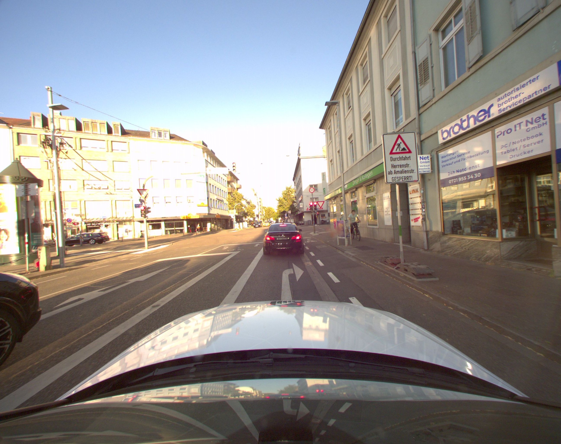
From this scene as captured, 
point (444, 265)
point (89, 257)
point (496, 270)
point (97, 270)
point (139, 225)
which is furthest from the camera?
point (139, 225)

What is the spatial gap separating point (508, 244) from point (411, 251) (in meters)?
2.70

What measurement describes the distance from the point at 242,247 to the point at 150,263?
16.9 feet

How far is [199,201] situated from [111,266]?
31312mm

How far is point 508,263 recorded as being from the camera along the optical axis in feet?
15.7

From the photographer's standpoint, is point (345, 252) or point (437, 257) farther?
point (345, 252)

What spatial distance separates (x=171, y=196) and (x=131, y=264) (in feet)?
102

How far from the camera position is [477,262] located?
5.35 meters

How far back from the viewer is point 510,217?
19.1 feet

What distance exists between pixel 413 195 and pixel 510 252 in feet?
11.6

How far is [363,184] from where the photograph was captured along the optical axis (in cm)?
1272

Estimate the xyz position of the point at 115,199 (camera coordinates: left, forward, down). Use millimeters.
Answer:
(27031, 33490, -3297)

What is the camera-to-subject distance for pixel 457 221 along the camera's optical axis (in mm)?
6695

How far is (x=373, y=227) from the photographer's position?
39.0 feet

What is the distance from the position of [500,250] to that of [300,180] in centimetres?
5097

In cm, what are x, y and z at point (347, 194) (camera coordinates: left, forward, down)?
(-485, 1606, -196)

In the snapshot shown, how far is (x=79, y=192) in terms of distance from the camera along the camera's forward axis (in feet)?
104

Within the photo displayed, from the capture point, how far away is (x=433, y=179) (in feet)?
23.1

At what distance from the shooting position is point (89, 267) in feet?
30.7

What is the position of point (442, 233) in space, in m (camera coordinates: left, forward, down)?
(-5.13, 6.83, 0.42)

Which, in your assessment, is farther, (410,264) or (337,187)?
(337,187)

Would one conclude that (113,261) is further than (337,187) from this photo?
No

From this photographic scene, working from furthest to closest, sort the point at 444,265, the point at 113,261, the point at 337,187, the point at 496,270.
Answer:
the point at 337,187
the point at 113,261
the point at 444,265
the point at 496,270
